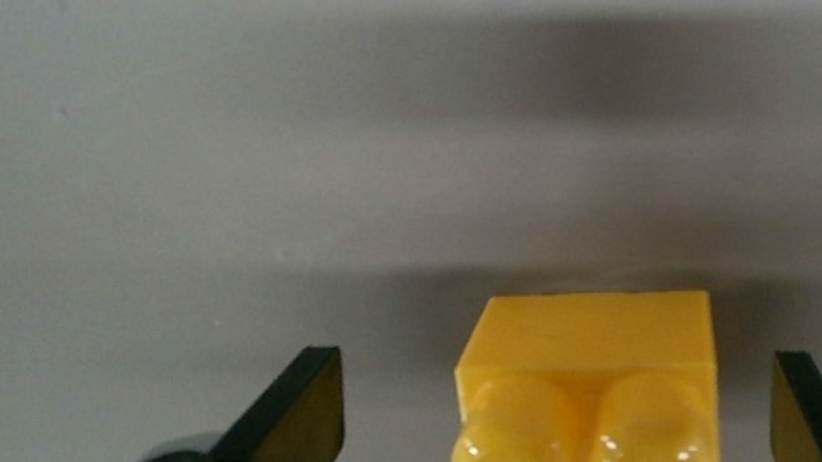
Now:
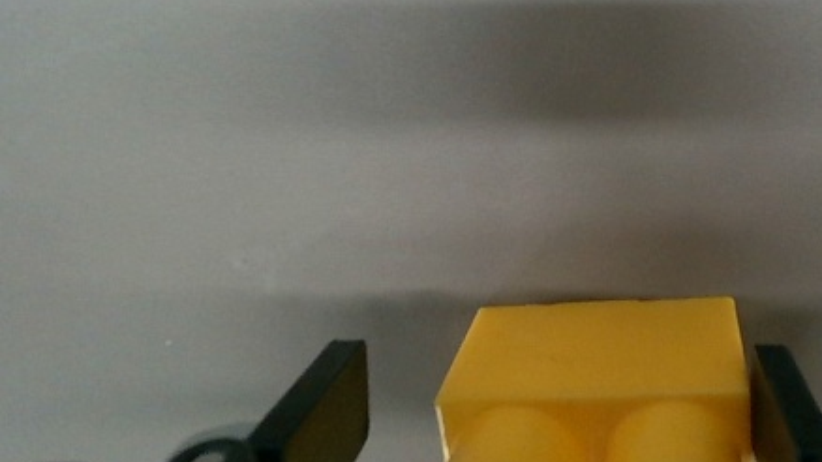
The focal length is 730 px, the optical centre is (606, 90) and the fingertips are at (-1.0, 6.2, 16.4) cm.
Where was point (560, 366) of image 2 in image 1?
[559, 343]
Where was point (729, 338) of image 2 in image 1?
[701, 323]
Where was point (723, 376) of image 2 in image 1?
[696, 353]
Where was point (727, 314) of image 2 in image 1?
[701, 304]
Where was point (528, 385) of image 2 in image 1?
[532, 358]
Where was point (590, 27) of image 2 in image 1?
[597, 38]
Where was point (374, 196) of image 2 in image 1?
[403, 188]
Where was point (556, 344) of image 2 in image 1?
[556, 326]
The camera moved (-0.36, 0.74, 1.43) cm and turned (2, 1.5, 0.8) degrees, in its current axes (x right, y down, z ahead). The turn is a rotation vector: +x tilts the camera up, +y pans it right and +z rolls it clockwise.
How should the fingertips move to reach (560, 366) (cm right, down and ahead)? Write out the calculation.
Same point in image 1: (559, 343)
Lens distortion: small, but the parallax is too slight for a reliable depth
Depth ≈ 15.1 cm
Right of the camera = (x − centre x) × depth / focal length = (560 − 606) × 15.1 / 730 = -1.0 cm
Down from the camera = (y − centre y) × depth / focal length = (366 − 90) × 15.1 / 730 = 5.7 cm
From the fingertips = (right, down, depth) − fingertips = (-1.0, 5.7, 15.1) − (-1.0, 6.2, 16.4) = (0.0, -0.5, -1.3) cm
Between the fingers? yes
